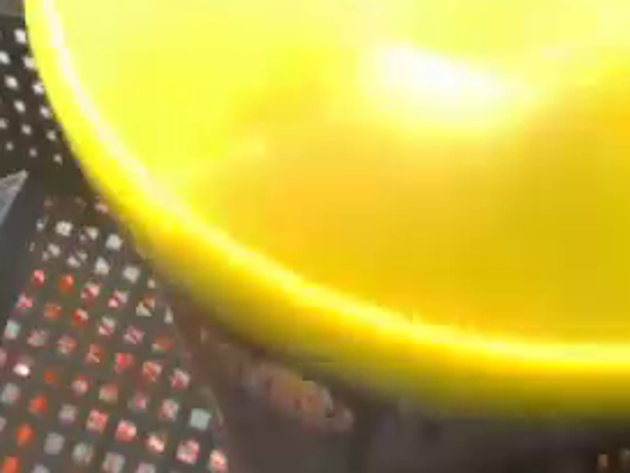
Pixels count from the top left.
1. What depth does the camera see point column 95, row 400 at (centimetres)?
Approx. 26.1 centimeters
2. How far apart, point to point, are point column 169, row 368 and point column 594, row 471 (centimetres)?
Approx. 14.2 centimeters
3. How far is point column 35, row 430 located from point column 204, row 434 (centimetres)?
Approx. 5.8 centimeters
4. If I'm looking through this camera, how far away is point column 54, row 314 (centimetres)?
Approx. 27.4 centimeters
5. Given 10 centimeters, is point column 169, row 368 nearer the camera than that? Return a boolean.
False
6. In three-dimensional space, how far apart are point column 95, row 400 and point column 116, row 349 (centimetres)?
Approx. 1.9 centimeters
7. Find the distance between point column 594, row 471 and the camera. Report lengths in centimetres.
Approx. 23.6 centimeters
